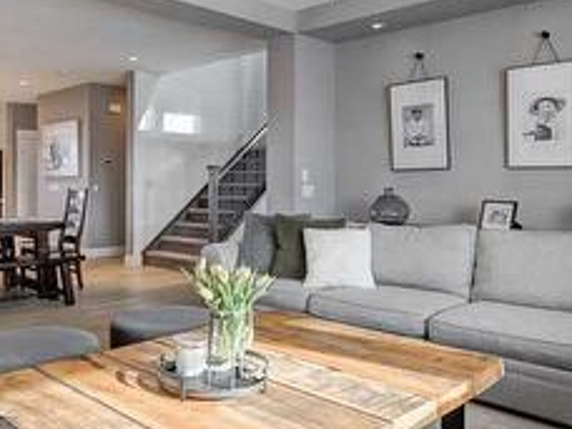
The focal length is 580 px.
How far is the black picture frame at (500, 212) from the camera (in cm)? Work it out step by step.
Opposite edges: (478, 225), (521, 225)
Actual span ≈ 31.9 cm
Span in pixels = 521 - 478 = 43 px
Distance = focal length * actual span / span in pixels = 580 * 31.9 / 43 = 430.3 cm
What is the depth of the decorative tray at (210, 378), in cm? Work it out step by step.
Opposite edges: (157, 378), (267, 375)
Actual span ≈ 37.0 cm
Span in pixels = sqrt((267 - 157)^2 + (378 - 375)^2) = 110 px
Distance = focal length * actual span / span in pixels = 580 * 37.0 / 110 = 195.1 cm
